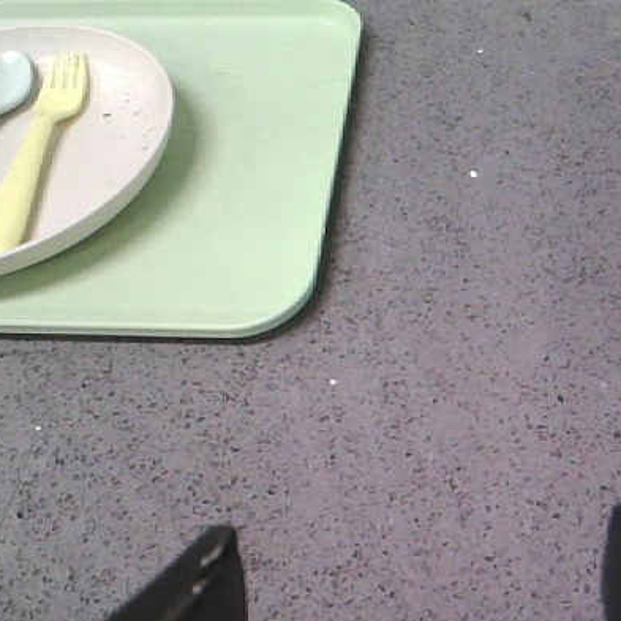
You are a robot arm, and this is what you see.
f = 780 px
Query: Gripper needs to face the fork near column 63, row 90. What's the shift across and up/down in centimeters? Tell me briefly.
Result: 20.7 cm left and 5.8 cm up, then it's aligned.
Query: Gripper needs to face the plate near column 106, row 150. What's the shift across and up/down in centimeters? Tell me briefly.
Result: 17.2 cm left and 2.9 cm up, then it's aligned.
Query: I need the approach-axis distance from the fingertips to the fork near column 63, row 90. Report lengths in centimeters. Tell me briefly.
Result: Close to 37.5 cm.
